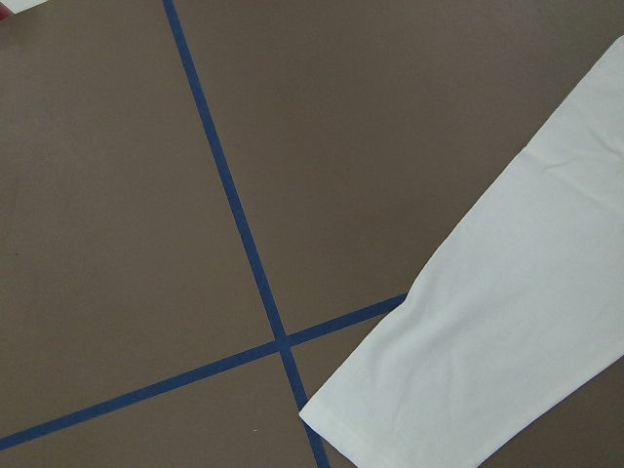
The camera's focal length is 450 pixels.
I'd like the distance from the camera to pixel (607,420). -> 14 inches.
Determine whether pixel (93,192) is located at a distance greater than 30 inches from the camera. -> Nope.
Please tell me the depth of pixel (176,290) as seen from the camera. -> 16 inches.
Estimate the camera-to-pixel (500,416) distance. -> 14 inches.
